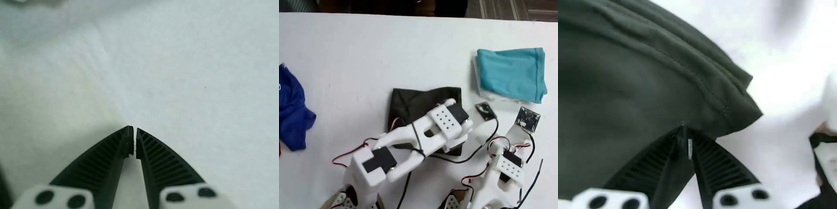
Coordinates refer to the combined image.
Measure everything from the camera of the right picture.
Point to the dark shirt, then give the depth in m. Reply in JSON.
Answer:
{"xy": [636, 86], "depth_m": 0.129}

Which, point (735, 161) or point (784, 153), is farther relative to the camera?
point (784, 153)

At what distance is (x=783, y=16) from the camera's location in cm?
11.1

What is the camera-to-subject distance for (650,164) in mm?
95

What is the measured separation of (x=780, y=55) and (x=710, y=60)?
4.3cm

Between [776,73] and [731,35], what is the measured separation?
0.039 m

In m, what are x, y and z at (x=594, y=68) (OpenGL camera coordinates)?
(-0.064, 0.022, -0.123)

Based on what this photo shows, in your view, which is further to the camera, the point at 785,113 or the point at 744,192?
the point at 785,113

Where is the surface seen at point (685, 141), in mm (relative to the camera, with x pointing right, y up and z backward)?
(-7, -22, -120)

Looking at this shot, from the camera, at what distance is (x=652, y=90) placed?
0.131 m

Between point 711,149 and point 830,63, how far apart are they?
0.091 m

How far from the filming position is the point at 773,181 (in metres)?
0.175

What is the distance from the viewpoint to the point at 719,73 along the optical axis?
0.122 metres

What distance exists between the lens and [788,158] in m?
0.161

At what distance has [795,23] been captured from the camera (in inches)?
4.42

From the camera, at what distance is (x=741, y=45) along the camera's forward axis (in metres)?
0.119

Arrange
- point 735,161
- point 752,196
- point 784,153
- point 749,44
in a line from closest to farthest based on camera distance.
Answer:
point 752,196 → point 735,161 → point 749,44 → point 784,153

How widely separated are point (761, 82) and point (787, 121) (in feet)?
0.124
